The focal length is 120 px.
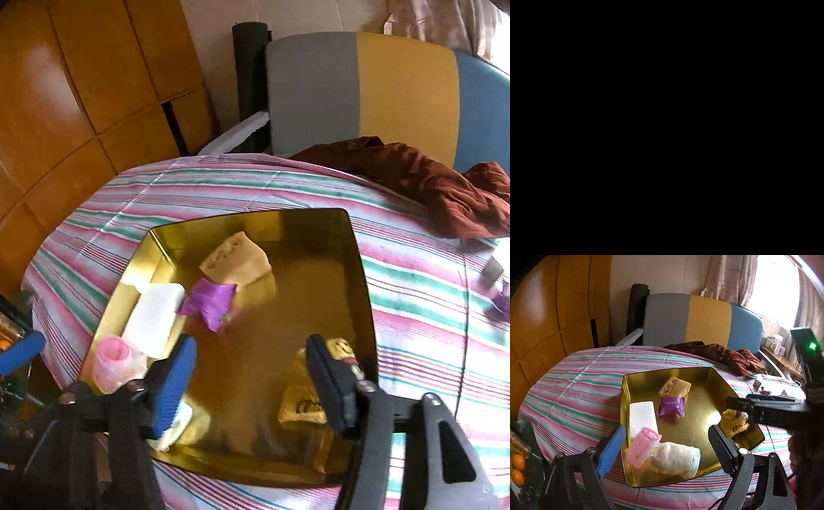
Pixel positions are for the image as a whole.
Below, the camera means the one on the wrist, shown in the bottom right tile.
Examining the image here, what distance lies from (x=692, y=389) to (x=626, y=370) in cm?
24.5

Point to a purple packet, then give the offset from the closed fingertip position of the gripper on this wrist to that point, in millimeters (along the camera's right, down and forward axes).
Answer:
(671, 406), offset (12, -4, 138)

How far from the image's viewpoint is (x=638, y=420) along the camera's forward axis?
9.72 inches

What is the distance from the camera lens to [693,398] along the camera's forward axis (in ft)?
1.094

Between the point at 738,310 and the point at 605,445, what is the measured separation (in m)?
1.243

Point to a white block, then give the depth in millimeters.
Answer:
[642, 419], 250 millimeters

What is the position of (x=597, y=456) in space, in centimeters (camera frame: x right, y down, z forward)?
(-4.9, 4.5, 6.6)

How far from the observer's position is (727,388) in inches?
12.09

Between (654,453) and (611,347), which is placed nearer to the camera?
(654,453)

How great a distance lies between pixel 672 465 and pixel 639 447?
5.6cm

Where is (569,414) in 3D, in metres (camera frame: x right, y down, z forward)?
(-0.275, 0.063, 0.256)

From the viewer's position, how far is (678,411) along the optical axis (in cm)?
26.3

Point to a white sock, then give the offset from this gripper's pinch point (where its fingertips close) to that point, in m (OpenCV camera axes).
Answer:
(677, 458), offset (0.017, 0.066, 0.034)

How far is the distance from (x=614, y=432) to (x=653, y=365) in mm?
387

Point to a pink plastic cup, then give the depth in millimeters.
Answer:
(642, 446), 161 millimeters

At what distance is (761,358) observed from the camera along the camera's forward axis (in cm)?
86.9

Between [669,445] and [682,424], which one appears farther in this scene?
[682,424]

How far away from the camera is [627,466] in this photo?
16.2cm

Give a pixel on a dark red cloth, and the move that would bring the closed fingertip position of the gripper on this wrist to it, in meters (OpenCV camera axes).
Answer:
[732,356], offset (0.286, -0.193, 0.322)

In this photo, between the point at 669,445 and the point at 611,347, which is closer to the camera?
the point at 669,445

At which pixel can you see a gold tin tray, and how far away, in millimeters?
[706, 392], 354 millimeters

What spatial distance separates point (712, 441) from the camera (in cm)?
10.0

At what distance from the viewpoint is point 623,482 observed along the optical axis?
165 mm
